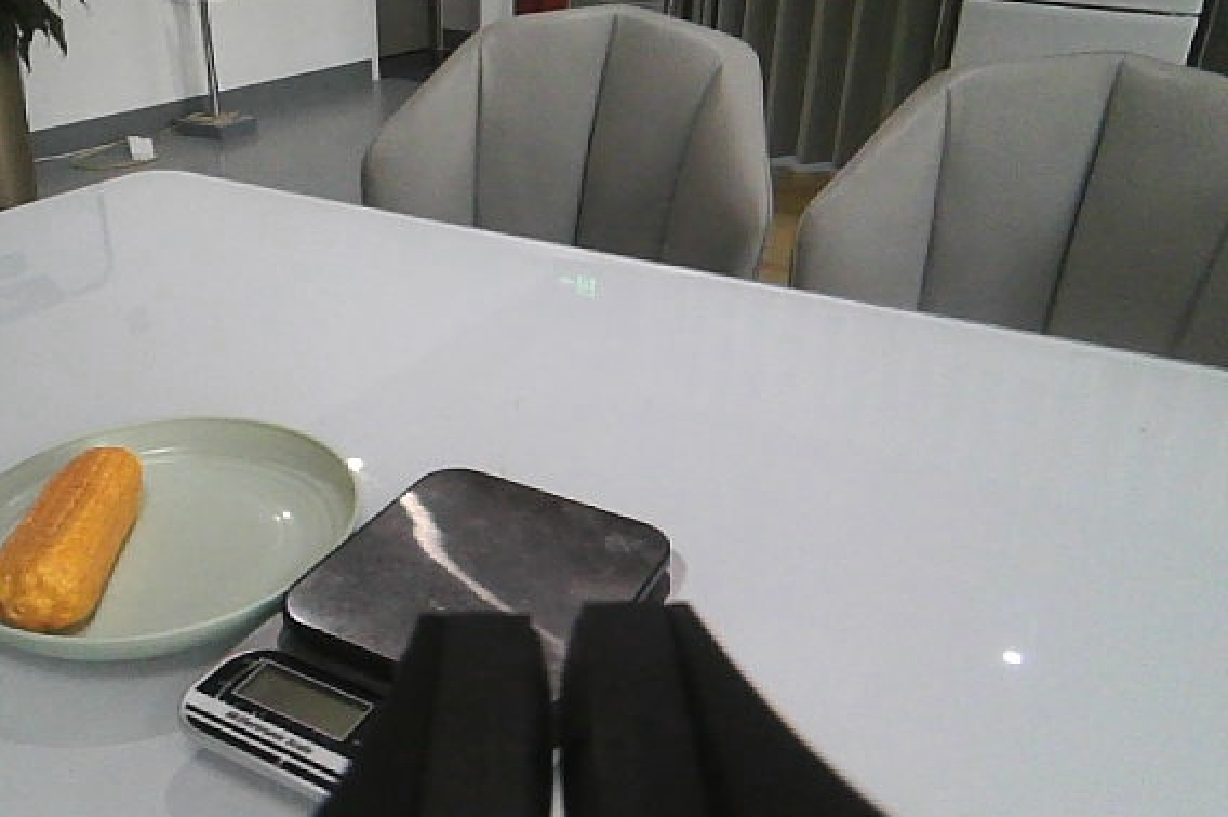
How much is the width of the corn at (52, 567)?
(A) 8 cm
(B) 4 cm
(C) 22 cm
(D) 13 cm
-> (B)
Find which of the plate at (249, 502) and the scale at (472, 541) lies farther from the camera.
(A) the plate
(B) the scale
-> (A)
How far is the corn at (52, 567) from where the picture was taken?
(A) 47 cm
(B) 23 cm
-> (A)
